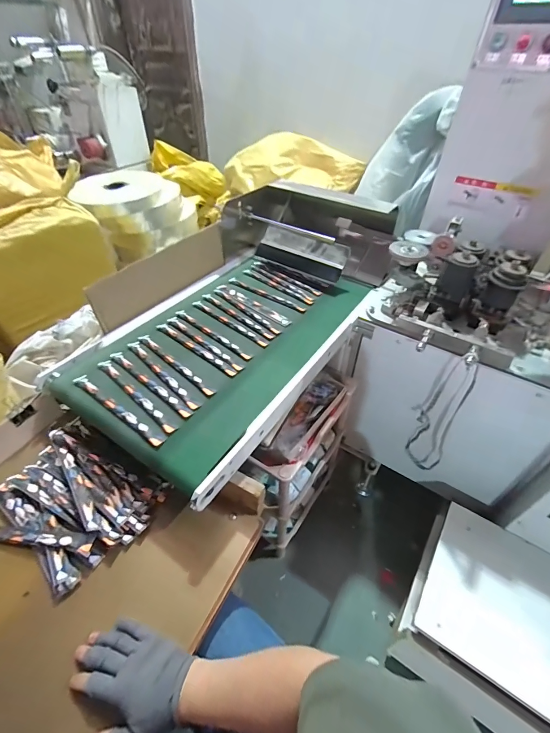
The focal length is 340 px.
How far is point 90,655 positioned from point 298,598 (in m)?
0.650

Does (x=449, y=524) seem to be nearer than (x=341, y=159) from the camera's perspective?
Yes

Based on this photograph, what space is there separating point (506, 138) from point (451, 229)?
0.226m

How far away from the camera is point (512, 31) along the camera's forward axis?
68.3 centimetres

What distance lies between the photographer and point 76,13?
1259 mm

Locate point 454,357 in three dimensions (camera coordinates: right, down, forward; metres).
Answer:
(0.384, -0.020, 0.733)

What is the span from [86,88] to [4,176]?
58.7cm

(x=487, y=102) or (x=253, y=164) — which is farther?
(x=253, y=164)

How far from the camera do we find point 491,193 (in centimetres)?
85.6

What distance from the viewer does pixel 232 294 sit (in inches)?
34.17

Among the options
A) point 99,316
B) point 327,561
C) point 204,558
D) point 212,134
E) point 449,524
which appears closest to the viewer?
point 204,558

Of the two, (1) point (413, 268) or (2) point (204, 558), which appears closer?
(2) point (204, 558)

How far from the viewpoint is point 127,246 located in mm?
1595

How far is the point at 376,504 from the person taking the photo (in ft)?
3.819

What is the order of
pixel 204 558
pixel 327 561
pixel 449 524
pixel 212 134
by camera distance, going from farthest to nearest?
pixel 212 134, pixel 327 561, pixel 449 524, pixel 204 558

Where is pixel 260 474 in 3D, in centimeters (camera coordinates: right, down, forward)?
(-3.7, 27.7, 87.9)

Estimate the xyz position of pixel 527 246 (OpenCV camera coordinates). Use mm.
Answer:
(660, -315, 896)

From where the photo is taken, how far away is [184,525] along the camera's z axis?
578 mm

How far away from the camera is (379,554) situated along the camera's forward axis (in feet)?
3.606

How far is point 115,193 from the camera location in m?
1.401

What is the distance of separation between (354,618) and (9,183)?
1726 mm

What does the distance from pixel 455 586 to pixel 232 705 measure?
2.003 feet

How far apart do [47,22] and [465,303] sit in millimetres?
2402
